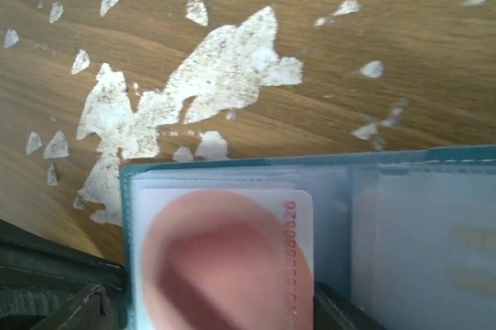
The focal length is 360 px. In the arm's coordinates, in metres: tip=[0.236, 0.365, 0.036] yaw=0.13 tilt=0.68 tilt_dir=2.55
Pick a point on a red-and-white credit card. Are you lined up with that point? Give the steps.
Red-and-white credit card: at (221, 271)
Going straight down, the gripper lands at: (213, 299)
Offset right in the picture: about 0.002 m
Offset up in the picture: about 0.009 m
Picture right, in the arm's axes = (cos(yaw), sin(yaw)) = (cos(0.13), sin(0.13)) = (0.992, 0.130)
Picture up, in the arm's axes = (-sin(yaw), cos(yaw)) = (-0.130, 0.992)
Move = offset right * picture right + offset up * picture up = 0.002 * (0.992, 0.130) + 0.009 * (-0.130, 0.992) = (0.001, 0.009) m
Target = tip + move = (0.236, 0.365) + (0.001, 0.009) = (0.237, 0.374) m
Length of the move = sqrt(0.001^2 + 0.009^2) = 0.009 m
Lined up (within 0.02 m)? 0.009 < 0.02, so yes
